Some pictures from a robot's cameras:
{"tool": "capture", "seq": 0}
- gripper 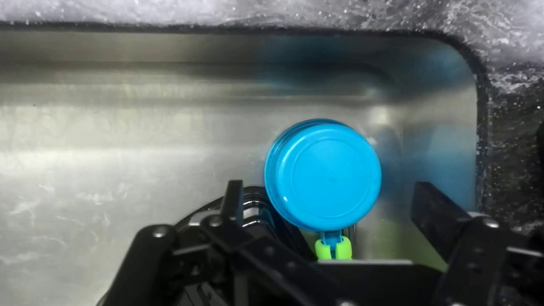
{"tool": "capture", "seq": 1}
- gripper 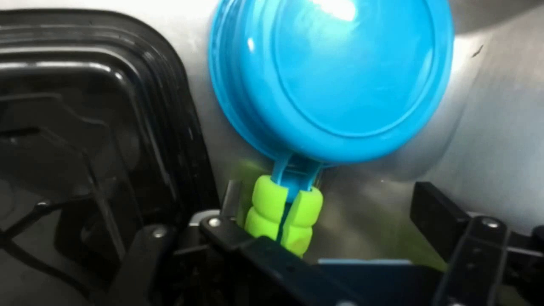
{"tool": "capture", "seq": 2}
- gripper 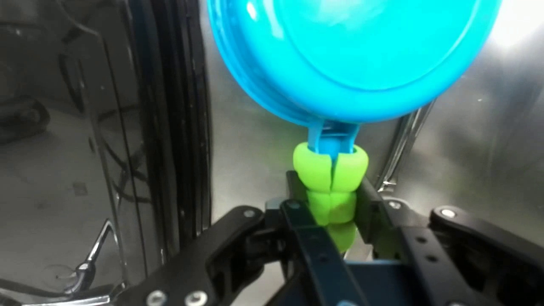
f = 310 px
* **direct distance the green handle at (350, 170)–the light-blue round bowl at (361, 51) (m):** 0.058
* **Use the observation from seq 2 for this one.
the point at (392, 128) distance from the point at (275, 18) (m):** 0.143
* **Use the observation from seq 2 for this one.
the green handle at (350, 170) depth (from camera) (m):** 0.143
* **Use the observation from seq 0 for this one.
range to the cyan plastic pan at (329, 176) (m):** 0.288
